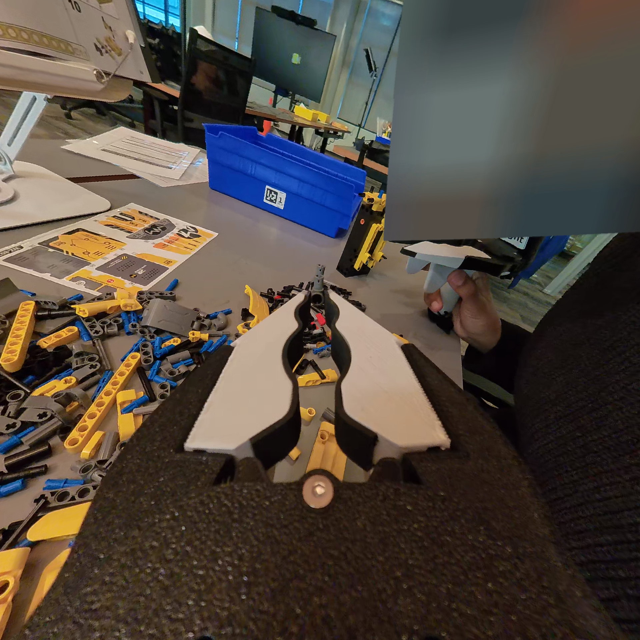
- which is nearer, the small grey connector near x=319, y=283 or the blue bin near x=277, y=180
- Looks like the small grey connector.
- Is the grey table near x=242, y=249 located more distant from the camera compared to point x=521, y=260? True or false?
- true
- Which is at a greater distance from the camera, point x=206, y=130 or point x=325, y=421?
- My answer is point x=206, y=130.
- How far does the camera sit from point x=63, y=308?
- Depth: 0.211 m.
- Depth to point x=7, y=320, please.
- Estimated at 0.188 m.
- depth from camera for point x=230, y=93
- 1.782 m from the camera.
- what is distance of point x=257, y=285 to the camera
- Maybe 0.329 m.
